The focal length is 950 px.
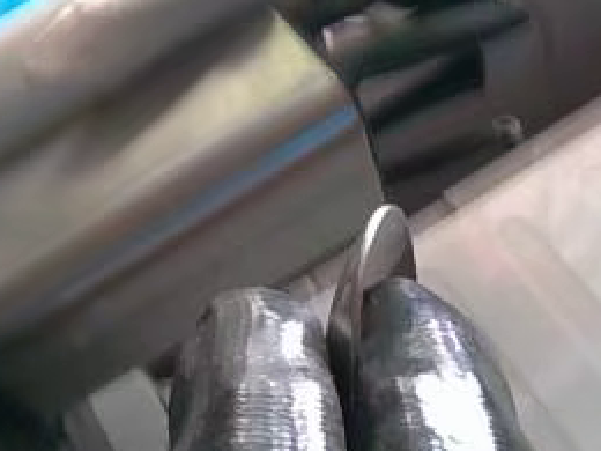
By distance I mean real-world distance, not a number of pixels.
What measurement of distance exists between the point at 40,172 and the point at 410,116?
216mm

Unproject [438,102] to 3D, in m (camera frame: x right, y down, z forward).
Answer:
(0.080, -0.071, 0.546)

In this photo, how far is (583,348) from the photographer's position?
676 mm

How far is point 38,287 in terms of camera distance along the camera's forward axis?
1.383ft

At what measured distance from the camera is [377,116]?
0.54 meters

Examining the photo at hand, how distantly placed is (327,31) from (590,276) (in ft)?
1.07

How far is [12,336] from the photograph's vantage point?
0.42m

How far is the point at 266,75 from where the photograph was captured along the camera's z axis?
45.8cm

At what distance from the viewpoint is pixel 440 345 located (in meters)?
0.08

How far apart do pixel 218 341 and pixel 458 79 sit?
48.5cm

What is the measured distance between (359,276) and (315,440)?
3.1 cm

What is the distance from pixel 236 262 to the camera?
46.8cm

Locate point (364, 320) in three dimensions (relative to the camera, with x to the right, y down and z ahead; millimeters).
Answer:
(6, 9, 85)

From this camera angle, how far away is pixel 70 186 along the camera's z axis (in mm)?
441

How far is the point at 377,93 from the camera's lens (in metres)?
0.53

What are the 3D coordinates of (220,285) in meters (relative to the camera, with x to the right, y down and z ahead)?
(-0.042, 0.031, 0.471)
